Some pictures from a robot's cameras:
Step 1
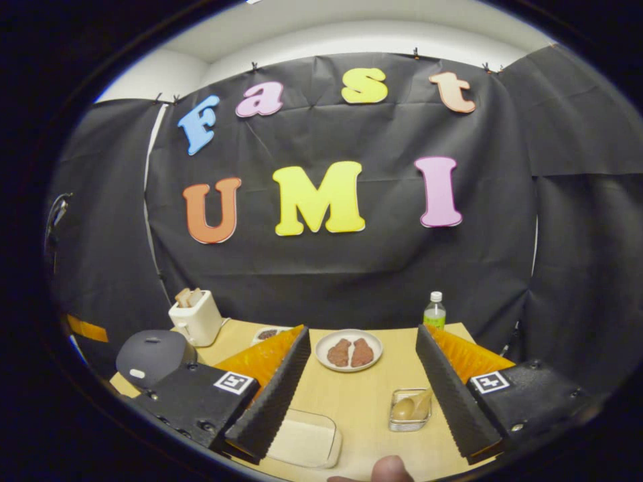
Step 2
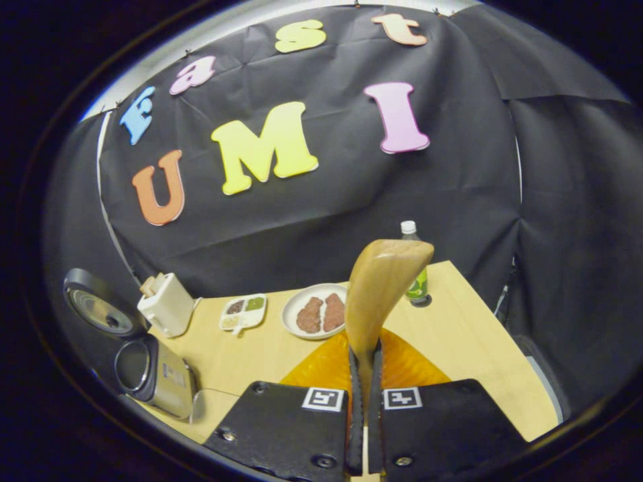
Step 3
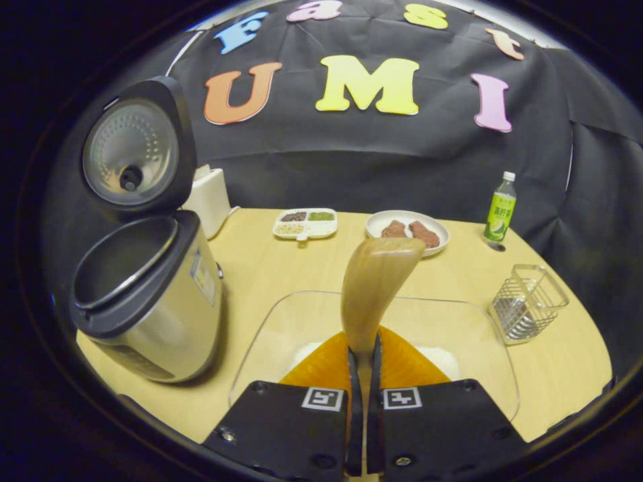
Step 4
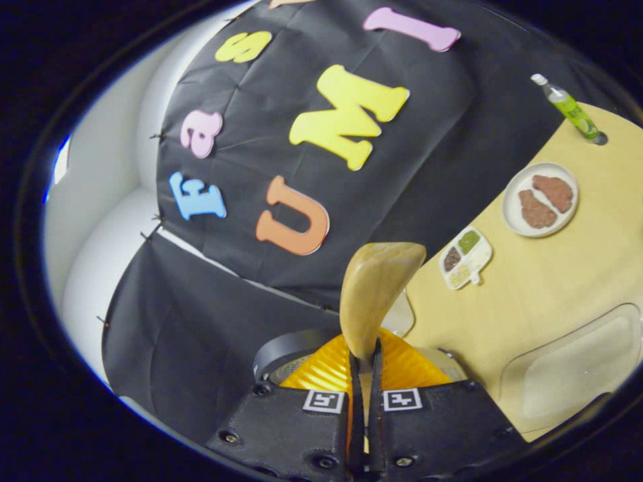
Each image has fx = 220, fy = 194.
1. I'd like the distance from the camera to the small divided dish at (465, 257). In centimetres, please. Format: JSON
{"estimate_cm": 47.9}
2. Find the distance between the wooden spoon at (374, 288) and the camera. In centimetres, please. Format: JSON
{"estimate_cm": 8.7}
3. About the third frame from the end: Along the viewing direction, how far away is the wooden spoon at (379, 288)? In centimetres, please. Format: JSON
{"estimate_cm": 8.5}
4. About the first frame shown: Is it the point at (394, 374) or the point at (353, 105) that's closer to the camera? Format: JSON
{"estimate": "point at (394, 374)"}
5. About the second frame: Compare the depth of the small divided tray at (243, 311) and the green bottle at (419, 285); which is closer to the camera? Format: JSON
{"estimate": "green bottle"}
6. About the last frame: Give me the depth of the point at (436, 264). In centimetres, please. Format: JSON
{"estimate_cm": 60.8}
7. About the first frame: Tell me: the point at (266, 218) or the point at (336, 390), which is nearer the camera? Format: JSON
{"estimate": "point at (336, 390)"}
